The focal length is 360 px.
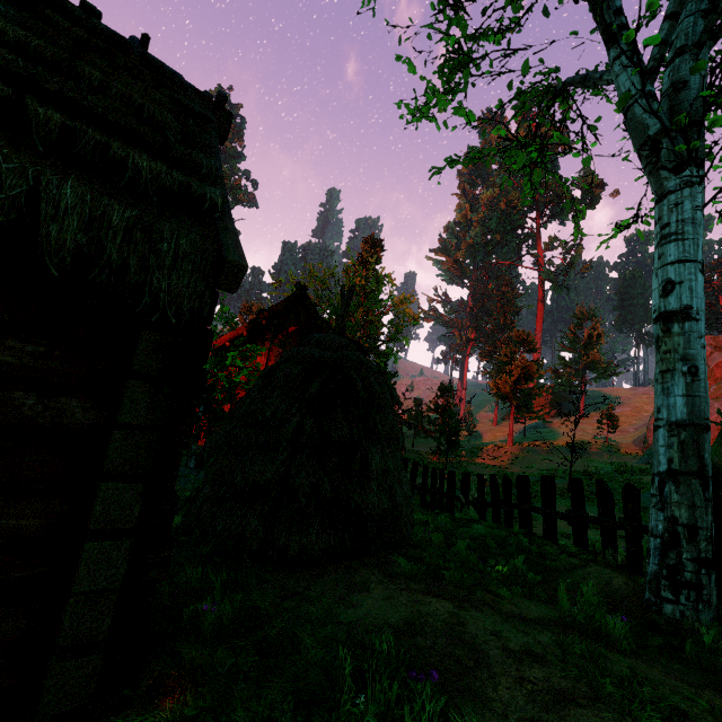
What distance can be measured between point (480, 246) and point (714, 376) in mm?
44698

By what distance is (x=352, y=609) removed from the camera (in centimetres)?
325

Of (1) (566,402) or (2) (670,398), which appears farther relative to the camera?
(1) (566,402)

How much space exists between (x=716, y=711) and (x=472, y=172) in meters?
88.7

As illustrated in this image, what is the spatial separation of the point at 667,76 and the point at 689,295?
374 centimetres

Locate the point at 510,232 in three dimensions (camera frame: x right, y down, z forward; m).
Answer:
(27.54, -23.59, 66.50)

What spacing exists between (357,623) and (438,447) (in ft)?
60.4

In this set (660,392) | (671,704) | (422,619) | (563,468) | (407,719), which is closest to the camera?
(407,719)

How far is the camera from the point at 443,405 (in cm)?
2809

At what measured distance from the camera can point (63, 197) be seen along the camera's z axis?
234 centimetres

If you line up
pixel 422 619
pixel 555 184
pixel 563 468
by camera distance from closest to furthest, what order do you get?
1. pixel 422 619
2. pixel 563 468
3. pixel 555 184

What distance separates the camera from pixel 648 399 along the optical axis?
55.2 m

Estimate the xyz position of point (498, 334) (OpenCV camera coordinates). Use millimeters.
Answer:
(23552, -4555, 62031)

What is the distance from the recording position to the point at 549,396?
5834cm

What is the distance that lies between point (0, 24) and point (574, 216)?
12.9m

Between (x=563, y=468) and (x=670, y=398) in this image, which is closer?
(x=670, y=398)

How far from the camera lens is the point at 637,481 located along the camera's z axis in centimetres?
2064

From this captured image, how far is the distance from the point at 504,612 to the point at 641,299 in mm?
85322

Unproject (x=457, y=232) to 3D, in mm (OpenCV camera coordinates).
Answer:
(19571, -25981, 73250)

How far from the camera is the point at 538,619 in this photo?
3.41 meters

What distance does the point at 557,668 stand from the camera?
2.64 m

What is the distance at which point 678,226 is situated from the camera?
4.91 metres

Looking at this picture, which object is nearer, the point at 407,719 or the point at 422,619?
the point at 407,719
